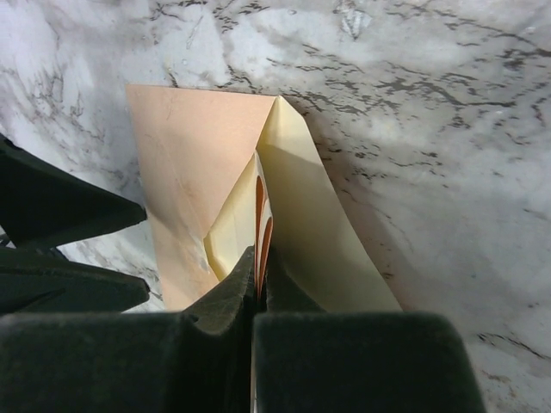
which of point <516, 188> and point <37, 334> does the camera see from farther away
point <516, 188>
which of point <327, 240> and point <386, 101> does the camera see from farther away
point <327, 240>
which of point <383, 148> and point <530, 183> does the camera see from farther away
point <383, 148>
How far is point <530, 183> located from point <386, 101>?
approx. 42 mm
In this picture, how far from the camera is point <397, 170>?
approx. 101 mm
